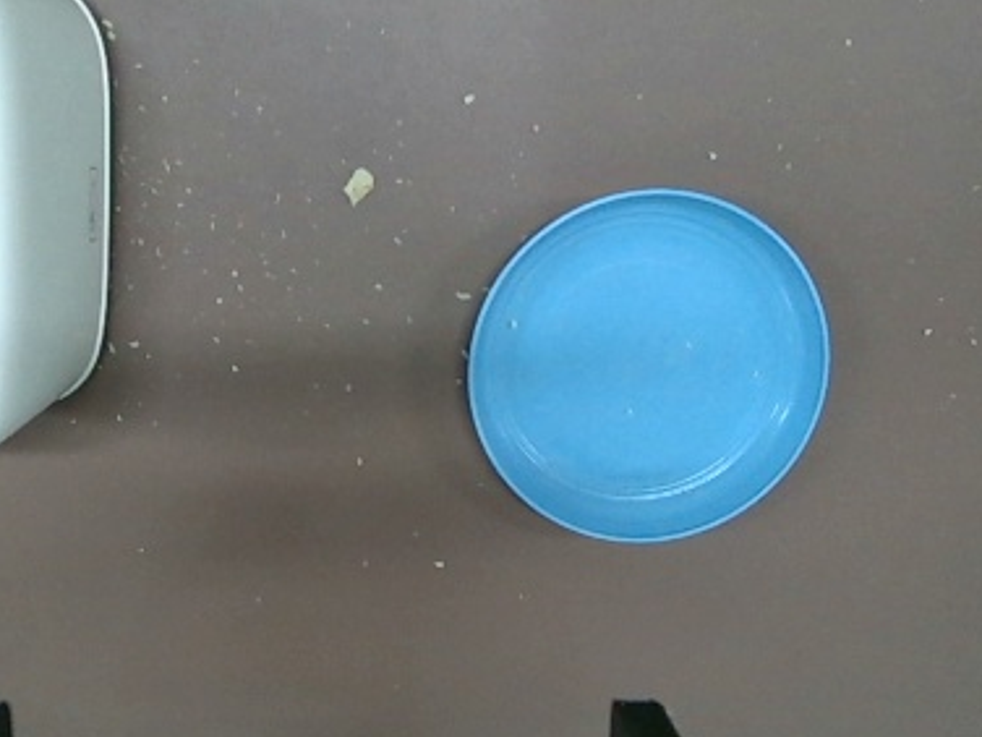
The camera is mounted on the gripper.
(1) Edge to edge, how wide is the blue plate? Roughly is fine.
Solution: Around 0.20 metres.
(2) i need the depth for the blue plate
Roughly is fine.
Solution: Around 0.57 metres.
